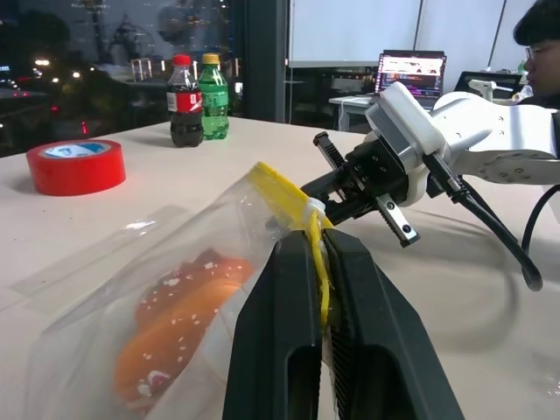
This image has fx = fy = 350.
(1) Point [65, 309] further away than point [326, 294]? (Y/N)
Solution: Y
(2) What's the camera's distance to point [358, 157]? Tell me briefly.
Solution: The depth is 24.2 cm.
(3) How much farther into the scene does point [63, 266] lie than point [24, 312]? Tell me briefly.
Solution: It's 5.0 cm farther away.
